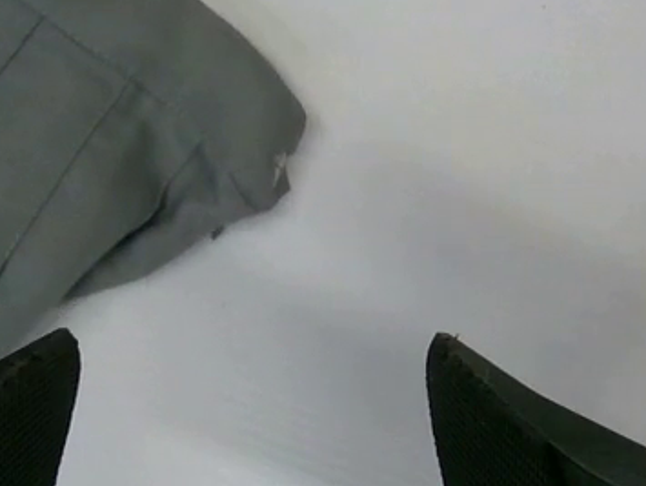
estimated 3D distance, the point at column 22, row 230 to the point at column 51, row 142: 1.5 inches
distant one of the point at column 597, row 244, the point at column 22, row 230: The point at column 597, row 244
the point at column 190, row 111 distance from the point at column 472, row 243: 5.4 inches
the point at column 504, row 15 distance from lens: 12.7 inches
